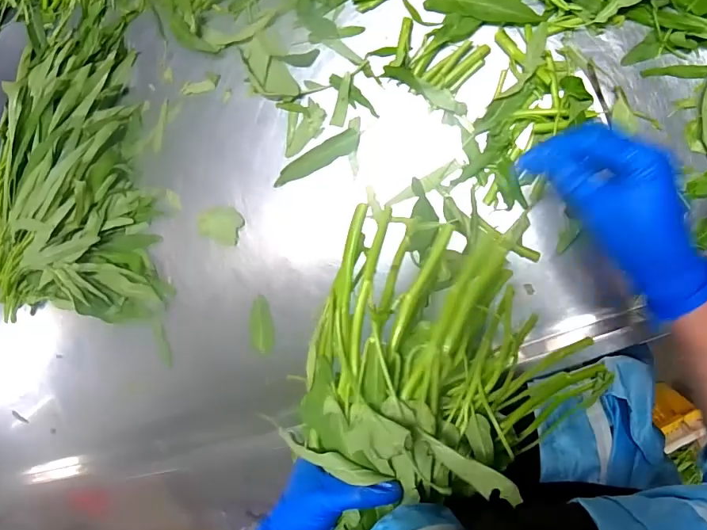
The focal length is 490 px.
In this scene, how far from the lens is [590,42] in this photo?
423 mm

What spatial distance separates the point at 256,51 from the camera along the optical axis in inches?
19.88

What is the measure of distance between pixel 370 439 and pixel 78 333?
1.751 feet

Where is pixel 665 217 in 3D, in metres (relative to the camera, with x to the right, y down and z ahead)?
(0.184, -0.032, 0.248)

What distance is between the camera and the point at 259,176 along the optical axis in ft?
1.698

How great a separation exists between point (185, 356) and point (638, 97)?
23.31 inches

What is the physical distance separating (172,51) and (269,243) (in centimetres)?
28.0

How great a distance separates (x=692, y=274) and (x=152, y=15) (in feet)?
2.139

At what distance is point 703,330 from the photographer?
24.2 cm

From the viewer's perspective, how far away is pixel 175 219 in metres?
0.557

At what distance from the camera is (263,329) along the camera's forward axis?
1.779 feet

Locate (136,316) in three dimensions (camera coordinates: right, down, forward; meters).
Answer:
(-0.280, 0.060, 0.579)

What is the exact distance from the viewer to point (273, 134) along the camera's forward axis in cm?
51.0

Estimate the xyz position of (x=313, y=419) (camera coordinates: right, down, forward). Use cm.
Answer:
(-3.0, 10.5, 32.4)

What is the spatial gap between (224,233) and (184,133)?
135 millimetres

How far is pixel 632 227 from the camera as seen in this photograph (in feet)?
0.836

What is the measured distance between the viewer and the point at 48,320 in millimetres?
662
